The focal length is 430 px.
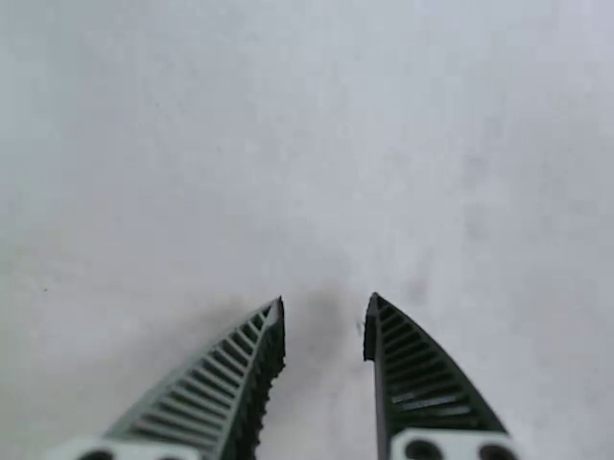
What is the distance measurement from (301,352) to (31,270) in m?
0.11

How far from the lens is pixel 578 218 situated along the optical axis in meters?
0.17

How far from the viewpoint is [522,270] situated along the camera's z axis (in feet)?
0.56

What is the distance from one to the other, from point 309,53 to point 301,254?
0.08m

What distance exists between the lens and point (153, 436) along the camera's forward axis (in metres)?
0.08

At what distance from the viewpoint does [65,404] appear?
0.558ft

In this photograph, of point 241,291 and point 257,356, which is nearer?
point 257,356

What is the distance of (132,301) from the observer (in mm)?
169

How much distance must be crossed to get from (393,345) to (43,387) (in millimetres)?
143

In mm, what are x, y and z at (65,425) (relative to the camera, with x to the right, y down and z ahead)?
(-95, 76, 170)

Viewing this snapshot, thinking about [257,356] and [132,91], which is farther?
[132,91]

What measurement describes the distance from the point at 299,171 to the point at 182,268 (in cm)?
5.9

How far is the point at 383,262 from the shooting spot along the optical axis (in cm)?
17.1

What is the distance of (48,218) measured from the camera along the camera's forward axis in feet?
0.55

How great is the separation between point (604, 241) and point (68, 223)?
0.21 m

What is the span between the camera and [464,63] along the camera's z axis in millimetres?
169

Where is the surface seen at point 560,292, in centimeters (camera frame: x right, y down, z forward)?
(10.1, 2.5, 17.3)

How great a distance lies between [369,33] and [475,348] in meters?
0.13

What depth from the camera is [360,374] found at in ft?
0.56

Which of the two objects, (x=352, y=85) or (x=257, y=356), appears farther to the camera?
(x=352, y=85)

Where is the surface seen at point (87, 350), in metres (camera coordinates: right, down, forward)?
(-0.085, 0.046, 0.169)
